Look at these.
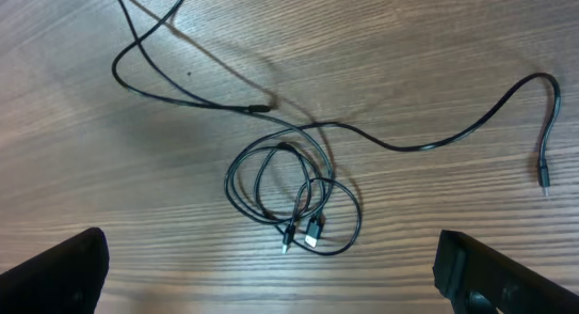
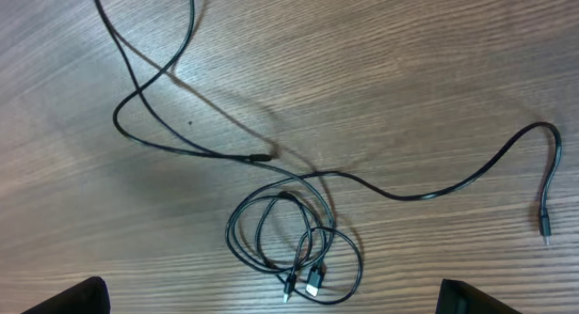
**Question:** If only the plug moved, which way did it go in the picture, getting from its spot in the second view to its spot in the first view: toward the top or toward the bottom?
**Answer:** toward the top

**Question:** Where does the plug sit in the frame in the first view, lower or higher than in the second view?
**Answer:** higher

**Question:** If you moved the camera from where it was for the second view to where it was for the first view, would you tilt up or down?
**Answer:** down

